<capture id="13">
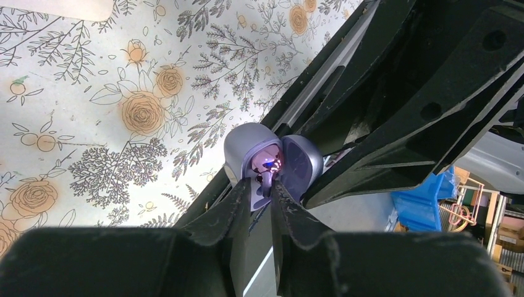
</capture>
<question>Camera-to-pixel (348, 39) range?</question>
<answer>48.0 cm</answer>
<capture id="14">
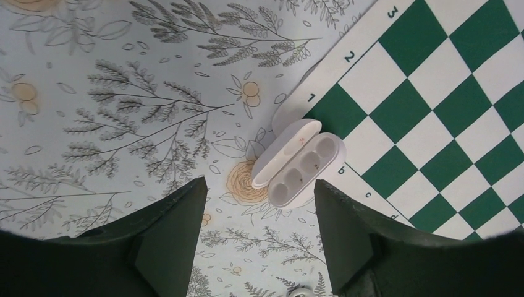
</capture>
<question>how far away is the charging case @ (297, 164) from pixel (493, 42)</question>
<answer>16.4 cm</answer>
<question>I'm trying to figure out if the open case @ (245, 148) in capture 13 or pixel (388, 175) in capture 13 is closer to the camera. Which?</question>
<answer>the open case @ (245, 148) in capture 13</answer>
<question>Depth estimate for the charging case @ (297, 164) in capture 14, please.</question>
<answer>18.5 cm</answer>
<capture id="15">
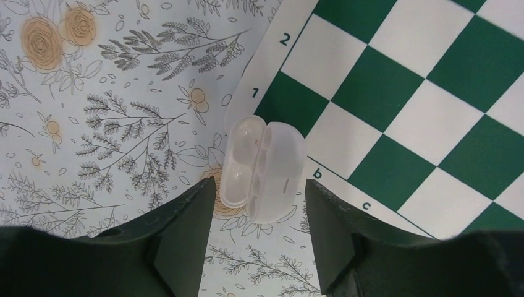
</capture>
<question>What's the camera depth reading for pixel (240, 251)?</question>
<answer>20.6 cm</answer>
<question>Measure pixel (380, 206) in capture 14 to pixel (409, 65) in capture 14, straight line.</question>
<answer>11.9 cm</answer>
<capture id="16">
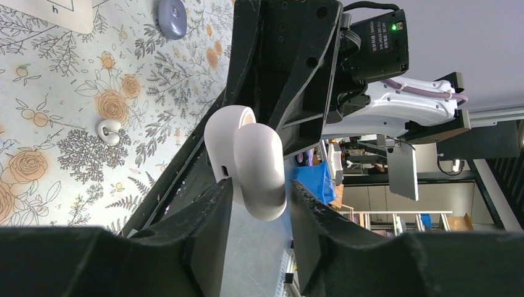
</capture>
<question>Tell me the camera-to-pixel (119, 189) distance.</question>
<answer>30.5 cm</answer>
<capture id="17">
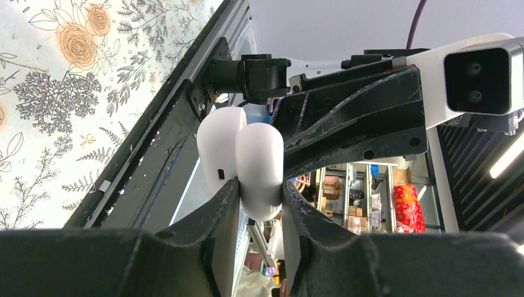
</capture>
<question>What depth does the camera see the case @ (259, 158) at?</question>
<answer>12.2 cm</answer>
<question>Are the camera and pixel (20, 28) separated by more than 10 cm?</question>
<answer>yes</answer>
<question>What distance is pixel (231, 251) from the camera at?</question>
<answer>10.2 cm</answer>
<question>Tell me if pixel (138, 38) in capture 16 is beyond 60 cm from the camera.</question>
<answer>no</answer>
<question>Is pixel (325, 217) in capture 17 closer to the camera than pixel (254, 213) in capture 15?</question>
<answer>yes</answer>
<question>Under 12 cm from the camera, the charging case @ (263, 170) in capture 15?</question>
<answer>no</answer>
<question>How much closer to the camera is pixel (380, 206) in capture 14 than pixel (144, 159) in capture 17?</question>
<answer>12.8 cm</answer>
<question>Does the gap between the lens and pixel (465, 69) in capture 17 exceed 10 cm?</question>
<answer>yes</answer>
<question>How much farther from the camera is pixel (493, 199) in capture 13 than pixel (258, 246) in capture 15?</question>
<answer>312.7 cm</answer>
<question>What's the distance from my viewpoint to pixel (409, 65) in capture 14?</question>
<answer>18.6 cm</answer>
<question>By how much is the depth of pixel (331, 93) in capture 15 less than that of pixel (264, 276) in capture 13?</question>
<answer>24.0 cm</answer>
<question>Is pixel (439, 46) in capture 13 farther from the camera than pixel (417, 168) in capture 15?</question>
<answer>no</answer>
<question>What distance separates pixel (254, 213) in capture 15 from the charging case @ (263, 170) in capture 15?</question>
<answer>2.7 cm</answer>
